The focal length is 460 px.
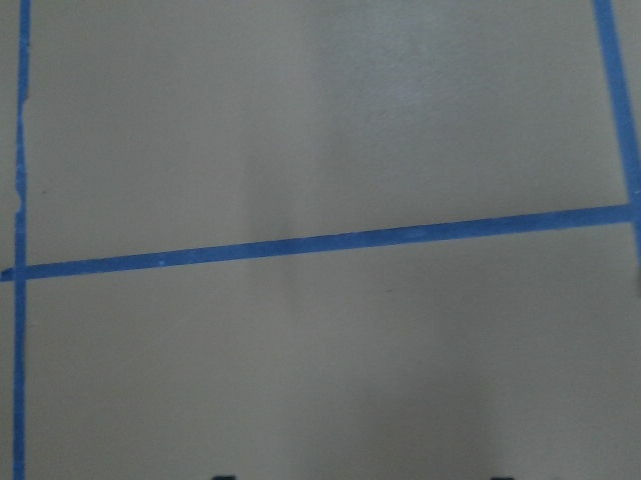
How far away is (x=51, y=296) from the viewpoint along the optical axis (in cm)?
32.5

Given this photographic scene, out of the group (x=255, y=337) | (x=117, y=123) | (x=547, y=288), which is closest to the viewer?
(x=547, y=288)

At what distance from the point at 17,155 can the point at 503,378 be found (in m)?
0.37

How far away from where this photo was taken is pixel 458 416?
0.870ft

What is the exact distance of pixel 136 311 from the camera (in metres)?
0.31

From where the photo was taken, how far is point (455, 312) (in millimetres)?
271

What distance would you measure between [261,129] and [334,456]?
0.688 feet

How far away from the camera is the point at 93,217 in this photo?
0.33m

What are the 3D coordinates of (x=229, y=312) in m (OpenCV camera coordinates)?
(-0.059, 0.048, 0.298)

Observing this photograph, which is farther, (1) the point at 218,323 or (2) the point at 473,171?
(1) the point at 218,323

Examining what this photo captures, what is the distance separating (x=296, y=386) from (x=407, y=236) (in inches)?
4.49

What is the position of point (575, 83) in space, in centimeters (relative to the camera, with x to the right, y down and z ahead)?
(14.8, -9.1, 26.9)

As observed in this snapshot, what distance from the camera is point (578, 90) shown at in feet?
0.88

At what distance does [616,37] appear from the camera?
0.27 m

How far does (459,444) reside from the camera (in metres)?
0.26

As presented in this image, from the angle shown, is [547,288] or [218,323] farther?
[218,323]

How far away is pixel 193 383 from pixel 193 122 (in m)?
0.17

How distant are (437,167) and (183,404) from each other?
0.22m

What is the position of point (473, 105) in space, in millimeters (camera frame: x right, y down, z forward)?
(91, -80, 279)

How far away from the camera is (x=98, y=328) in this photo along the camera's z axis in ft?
1.03

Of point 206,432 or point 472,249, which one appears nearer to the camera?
point 472,249

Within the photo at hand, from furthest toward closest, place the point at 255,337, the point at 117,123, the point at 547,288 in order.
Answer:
the point at 117,123 > the point at 255,337 > the point at 547,288

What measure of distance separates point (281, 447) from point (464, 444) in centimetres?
10.8
